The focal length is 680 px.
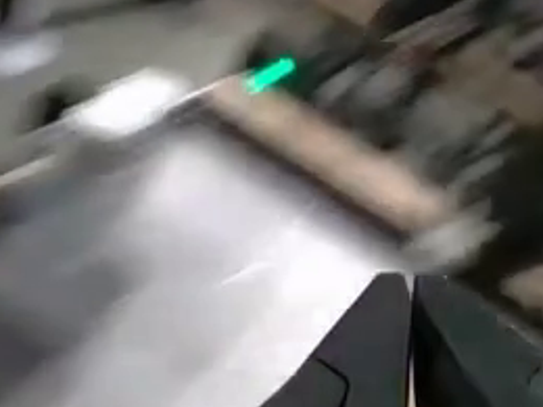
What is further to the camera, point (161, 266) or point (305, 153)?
point (305, 153)

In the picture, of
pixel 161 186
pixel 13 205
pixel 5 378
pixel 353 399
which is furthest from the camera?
pixel 161 186

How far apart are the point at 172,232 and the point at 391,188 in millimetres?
279

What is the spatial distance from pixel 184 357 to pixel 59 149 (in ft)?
0.56

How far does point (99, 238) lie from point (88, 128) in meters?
0.09

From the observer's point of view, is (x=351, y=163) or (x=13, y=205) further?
(x=351, y=163)

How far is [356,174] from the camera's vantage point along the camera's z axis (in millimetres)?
734

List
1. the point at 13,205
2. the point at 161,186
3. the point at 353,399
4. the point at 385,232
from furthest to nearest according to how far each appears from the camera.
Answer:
1. the point at 385,232
2. the point at 161,186
3. the point at 13,205
4. the point at 353,399

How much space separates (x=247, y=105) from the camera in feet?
2.49

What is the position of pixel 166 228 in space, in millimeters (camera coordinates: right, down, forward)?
(-84, 20, 565)

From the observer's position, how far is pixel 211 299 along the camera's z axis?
519 mm

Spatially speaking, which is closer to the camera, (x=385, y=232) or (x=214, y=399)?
(x=214, y=399)

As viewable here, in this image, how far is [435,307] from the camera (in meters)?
0.09

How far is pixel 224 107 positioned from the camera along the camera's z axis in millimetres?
744

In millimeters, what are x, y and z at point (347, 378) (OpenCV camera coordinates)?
(8, 18, 69)

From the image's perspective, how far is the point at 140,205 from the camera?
22.58 inches

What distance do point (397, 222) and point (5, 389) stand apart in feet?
1.38

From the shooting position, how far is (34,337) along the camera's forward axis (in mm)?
431

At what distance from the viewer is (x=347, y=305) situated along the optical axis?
57.6cm

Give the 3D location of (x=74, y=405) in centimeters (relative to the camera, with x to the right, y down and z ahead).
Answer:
(-11.2, 11.6, 40.6)

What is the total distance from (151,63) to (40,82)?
1.641 feet

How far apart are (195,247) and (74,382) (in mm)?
168

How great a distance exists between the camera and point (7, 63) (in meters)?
2.28
